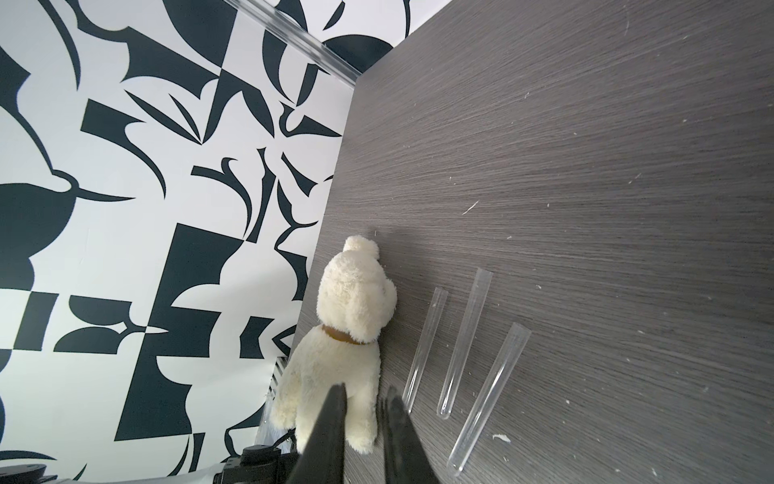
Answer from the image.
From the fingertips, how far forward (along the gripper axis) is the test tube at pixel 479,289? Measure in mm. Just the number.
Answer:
177
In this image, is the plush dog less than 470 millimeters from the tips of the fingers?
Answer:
Yes
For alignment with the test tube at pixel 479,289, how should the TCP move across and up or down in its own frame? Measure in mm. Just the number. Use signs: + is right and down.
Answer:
+112, +82
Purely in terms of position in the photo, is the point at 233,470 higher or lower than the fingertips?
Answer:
Lower
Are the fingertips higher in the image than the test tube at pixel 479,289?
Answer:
No
